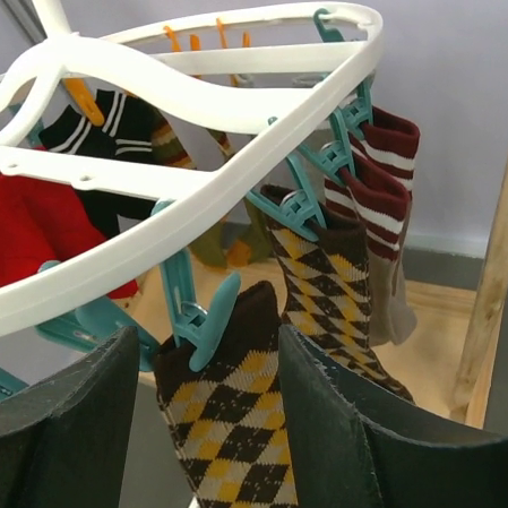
1. Were the wrist camera rolled upside down about its lens axis, would the red sock at x=17, y=226 show up to the left or right of the maroon striped sock at x=380, y=173?
1: right 2: left
1: right
2. If a portrait-mode effect kept the foreground crisp and blurred the background, which of the maroon striped sock at x=380, y=173 or the red sock at x=17, y=226 would end up blurrier?
1: the maroon striped sock 2: the red sock
2: the red sock
3. Which way, left or right, would the red sock at x=17, y=226 travel in the picture if someone kicked it straight at the maroon striped sock at x=380, y=173?
1: left 2: right
2: right
4. With view-space z negative in front of the camera, would the maroon striped sock at x=380, y=173 or the red sock at x=17, y=226 have a z of smaller magnitude? Select the red sock at x=17, y=226 or the maroon striped sock at x=380, y=173.
1: the red sock 2: the maroon striped sock
2: the maroon striped sock
